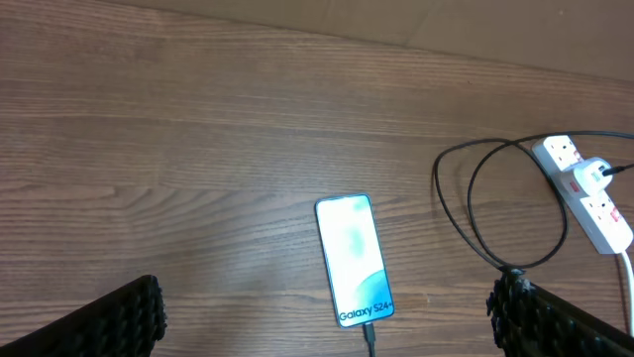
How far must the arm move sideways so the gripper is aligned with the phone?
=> Just about 0.050 m right.
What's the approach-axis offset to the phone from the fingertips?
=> About 0.239 m.
